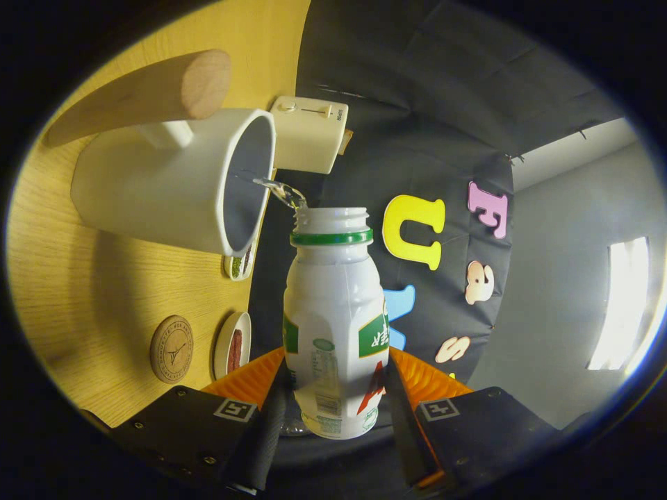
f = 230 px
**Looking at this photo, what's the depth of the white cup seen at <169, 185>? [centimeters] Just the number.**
8.2

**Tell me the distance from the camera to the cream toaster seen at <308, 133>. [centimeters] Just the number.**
42.6

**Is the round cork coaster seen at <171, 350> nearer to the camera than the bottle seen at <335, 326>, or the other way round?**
bottle

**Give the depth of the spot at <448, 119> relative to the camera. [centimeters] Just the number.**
94.6

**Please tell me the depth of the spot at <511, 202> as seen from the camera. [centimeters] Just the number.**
113.5

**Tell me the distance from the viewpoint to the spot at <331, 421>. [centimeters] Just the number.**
10.2

